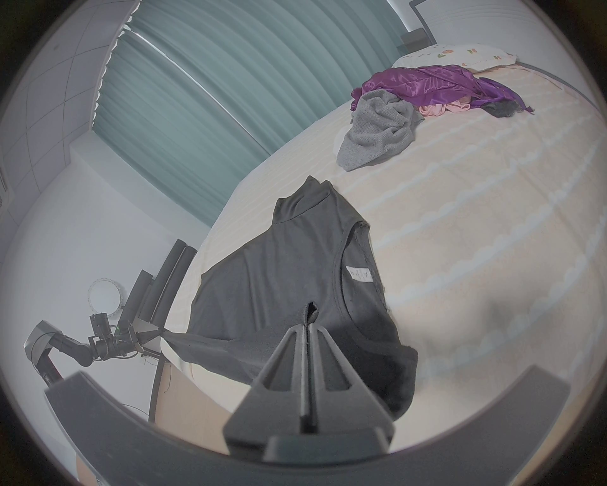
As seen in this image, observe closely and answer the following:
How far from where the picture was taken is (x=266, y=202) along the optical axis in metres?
0.58

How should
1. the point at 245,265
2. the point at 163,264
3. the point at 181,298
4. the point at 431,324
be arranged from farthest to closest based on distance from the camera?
the point at 163,264, the point at 181,298, the point at 245,265, the point at 431,324

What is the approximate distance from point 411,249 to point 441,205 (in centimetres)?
7.6

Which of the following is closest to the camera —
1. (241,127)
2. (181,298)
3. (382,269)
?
(382,269)

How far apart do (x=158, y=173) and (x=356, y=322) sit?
2.74 m

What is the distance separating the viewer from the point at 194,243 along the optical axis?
2.24 meters

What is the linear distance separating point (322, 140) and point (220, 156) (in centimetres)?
146.6

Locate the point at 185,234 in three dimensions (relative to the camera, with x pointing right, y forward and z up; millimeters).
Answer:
(-1777, 2148, 130)

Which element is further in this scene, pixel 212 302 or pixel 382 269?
pixel 212 302

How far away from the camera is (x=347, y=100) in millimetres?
1080

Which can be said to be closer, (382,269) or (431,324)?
(431,324)

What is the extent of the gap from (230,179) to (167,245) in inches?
52.48

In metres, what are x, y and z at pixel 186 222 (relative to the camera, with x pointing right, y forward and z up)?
(-1.791, 2.179, 0.312)

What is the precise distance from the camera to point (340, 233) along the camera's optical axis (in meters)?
0.26

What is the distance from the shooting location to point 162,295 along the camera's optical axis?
161.1cm

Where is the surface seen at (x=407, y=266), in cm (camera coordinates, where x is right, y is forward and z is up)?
(11.9, 16.8, -2.7)

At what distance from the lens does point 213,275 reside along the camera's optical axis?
496 millimetres

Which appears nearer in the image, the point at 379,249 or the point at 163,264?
the point at 379,249

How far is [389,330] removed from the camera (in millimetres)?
137

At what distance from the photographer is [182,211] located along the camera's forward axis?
2.15 metres

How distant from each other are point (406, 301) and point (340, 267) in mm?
94

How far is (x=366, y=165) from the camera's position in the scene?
0.32 m

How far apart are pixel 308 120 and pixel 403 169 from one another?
4.561 feet
